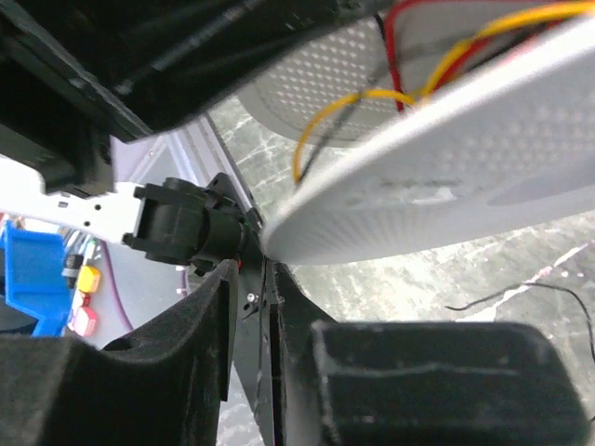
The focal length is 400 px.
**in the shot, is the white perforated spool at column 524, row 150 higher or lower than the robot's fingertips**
higher

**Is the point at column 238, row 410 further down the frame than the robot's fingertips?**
yep

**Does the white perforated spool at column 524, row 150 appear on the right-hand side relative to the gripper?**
yep

